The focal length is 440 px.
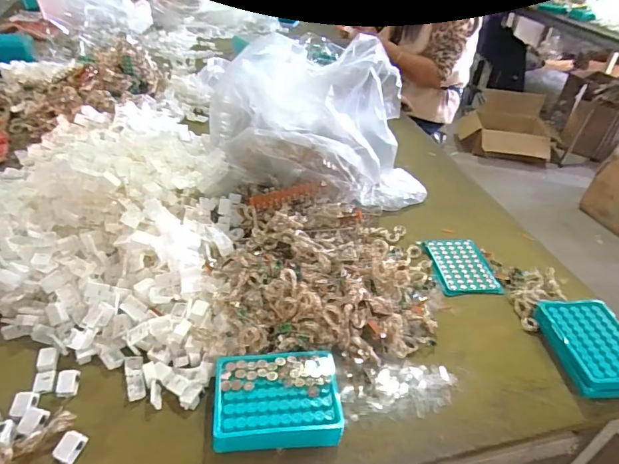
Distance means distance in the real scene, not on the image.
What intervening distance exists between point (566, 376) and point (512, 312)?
10.8 centimetres

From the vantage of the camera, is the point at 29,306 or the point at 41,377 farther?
the point at 29,306

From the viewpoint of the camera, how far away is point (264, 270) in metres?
0.590

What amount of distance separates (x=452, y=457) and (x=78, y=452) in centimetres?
37.9

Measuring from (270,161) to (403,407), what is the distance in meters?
0.389

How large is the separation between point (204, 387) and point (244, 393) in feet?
0.181

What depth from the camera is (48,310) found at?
1.709 feet

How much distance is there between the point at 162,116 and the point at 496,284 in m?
0.737

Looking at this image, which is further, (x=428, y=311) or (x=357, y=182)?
(x=357, y=182)

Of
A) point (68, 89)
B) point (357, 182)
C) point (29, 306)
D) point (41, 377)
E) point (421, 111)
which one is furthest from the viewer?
point (421, 111)

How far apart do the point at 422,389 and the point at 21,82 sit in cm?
105.3

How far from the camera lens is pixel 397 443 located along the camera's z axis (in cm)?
46.7

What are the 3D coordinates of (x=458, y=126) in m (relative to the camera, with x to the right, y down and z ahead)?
(0.861, -0.611, 2.520)

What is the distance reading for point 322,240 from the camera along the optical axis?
617 millimetres

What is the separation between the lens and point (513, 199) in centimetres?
212.5

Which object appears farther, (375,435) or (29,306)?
(29,306)

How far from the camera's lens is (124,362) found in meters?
0.508

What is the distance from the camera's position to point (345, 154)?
2.253ft

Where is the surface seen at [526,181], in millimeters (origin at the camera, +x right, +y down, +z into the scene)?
(1085, -255, 2180)

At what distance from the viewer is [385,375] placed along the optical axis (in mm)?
528

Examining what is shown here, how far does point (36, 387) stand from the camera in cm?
47.7

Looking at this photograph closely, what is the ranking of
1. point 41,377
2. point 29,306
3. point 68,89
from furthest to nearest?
1. point 68,89
2. point 29,306
3. point 41,377

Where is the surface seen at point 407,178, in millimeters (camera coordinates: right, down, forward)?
(192, -105, 851)
